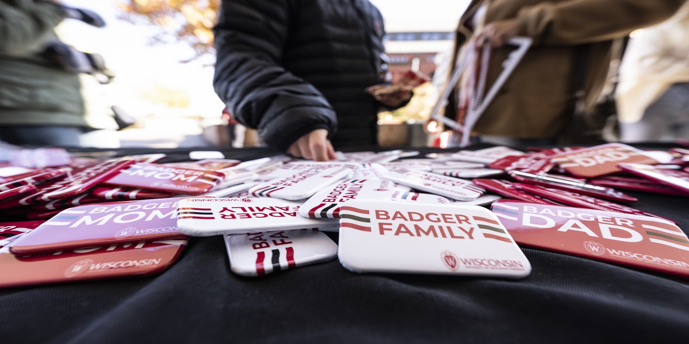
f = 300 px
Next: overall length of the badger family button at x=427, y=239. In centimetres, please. 7.3
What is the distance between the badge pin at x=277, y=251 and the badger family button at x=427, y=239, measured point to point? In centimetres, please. 6.1
